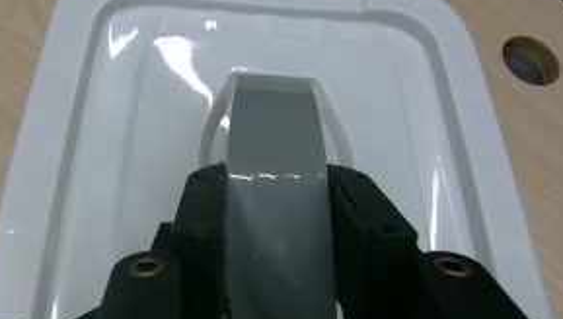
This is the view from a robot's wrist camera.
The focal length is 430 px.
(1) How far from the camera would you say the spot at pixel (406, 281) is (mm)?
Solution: Somewhere near 75 millimeters.
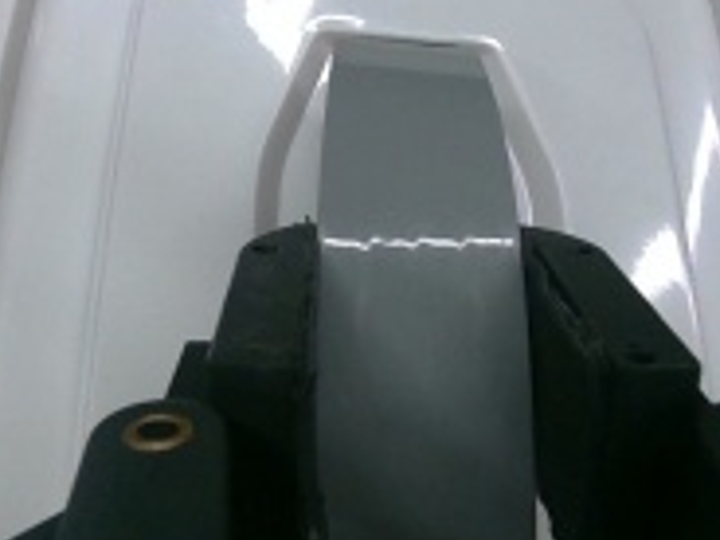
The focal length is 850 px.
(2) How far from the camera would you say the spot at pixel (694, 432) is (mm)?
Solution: Somewhere near 71 millimeters.
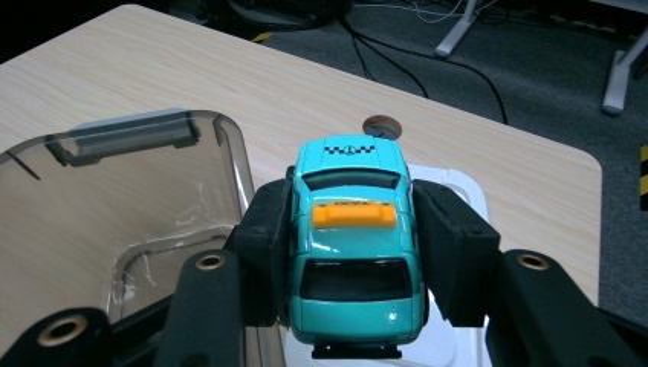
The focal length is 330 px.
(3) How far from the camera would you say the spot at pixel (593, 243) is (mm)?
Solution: Somewhere near 324 millimeters.
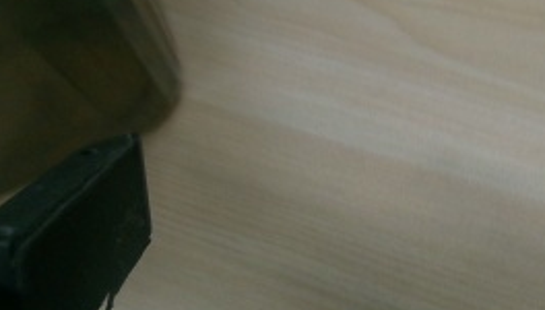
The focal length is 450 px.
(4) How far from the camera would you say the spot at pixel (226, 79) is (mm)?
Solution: Somewhere near 185 millimeters.
